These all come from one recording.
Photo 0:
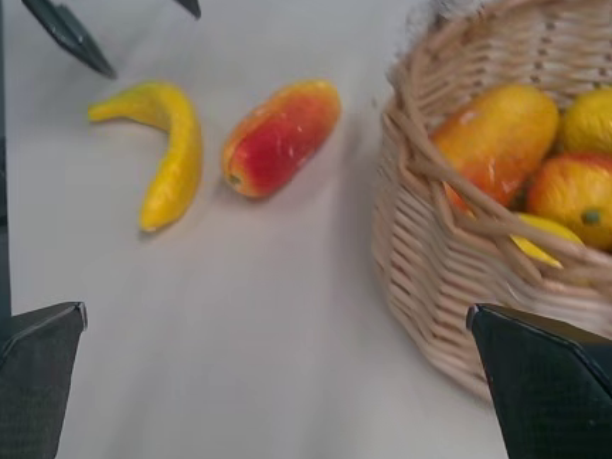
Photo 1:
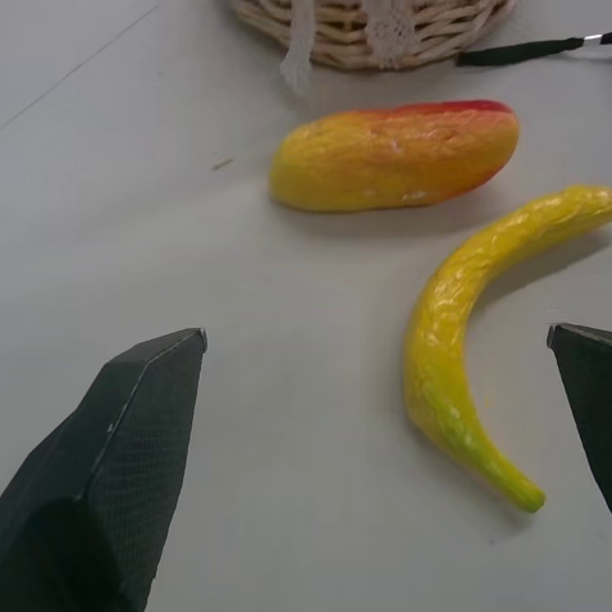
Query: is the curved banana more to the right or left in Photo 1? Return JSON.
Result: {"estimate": "right"}
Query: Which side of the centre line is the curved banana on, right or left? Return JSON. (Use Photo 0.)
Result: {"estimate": "left"}
